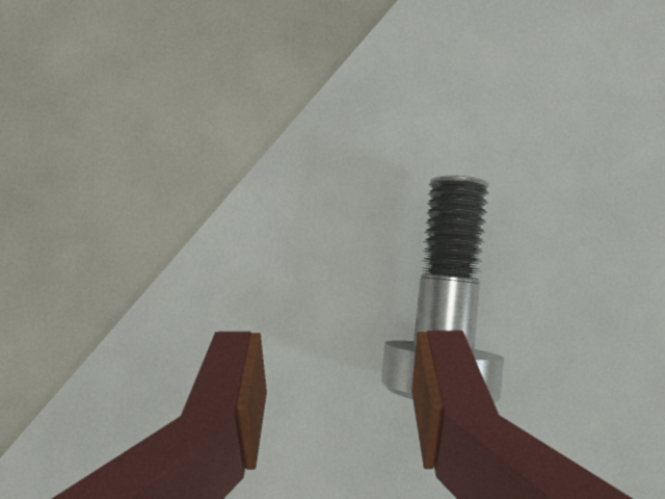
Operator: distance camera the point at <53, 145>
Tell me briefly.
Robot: Depth: 19.7 centimeters.
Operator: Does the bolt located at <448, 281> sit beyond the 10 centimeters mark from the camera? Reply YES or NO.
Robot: YES
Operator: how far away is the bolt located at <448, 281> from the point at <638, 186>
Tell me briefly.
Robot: Estimated: 8.9 centimeters.
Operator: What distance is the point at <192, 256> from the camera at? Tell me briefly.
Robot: 19.4 centimeters or so.
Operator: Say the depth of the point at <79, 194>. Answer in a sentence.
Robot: The point at <79, 194> sits about 19.6 centimeters away.
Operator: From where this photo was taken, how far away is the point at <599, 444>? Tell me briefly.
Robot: Roughly 19.3 centimeters from the viewpoint.
